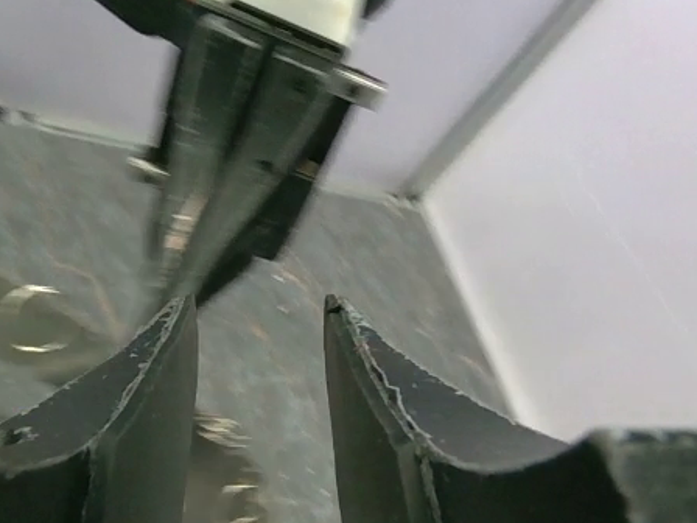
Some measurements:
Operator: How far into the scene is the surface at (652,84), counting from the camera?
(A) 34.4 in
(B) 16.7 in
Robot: (A)
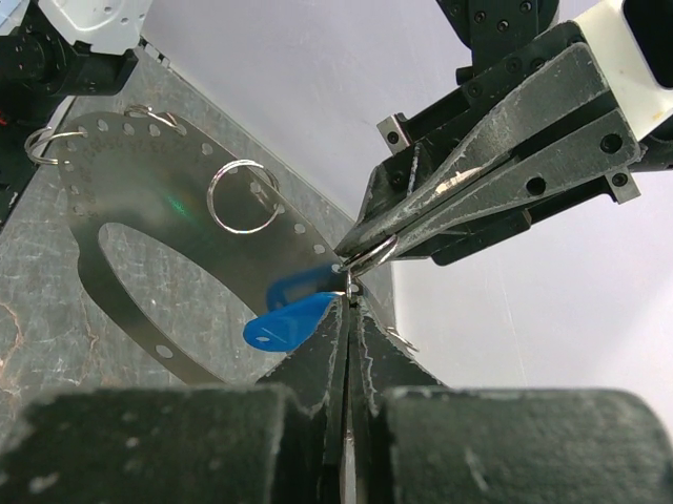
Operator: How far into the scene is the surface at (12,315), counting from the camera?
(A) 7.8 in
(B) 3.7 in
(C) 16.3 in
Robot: (C)
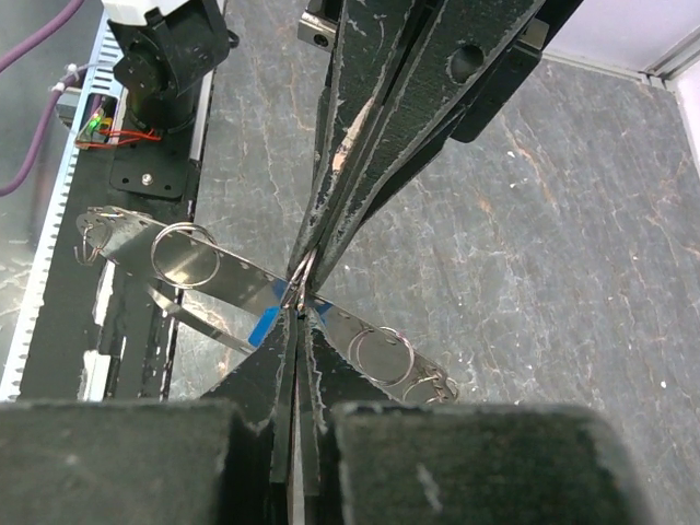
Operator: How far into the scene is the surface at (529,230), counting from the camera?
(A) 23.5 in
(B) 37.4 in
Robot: (A)
